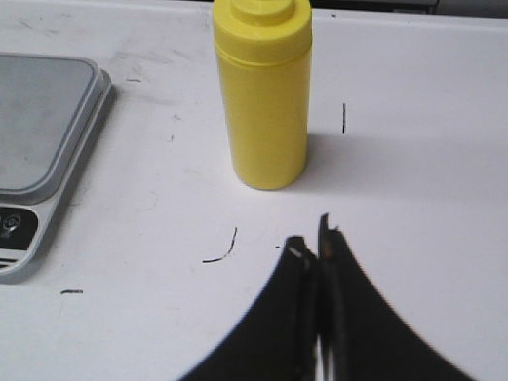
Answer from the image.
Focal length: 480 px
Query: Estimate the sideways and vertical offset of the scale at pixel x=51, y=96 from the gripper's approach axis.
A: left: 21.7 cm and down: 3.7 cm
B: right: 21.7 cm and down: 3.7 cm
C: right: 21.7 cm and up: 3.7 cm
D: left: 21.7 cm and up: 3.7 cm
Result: A
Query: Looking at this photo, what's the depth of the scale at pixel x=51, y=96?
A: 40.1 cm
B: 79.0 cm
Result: A
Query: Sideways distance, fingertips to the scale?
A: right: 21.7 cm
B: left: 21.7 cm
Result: B
